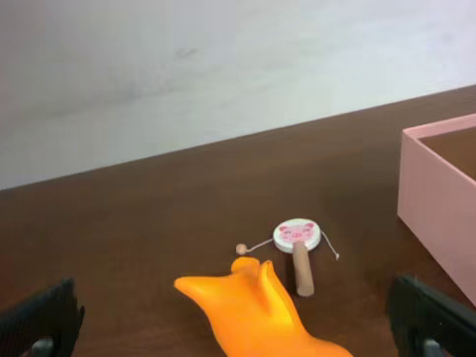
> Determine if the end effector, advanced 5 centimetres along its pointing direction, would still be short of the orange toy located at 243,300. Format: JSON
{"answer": true}
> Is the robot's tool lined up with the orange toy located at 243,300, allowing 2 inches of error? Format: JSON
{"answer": false}
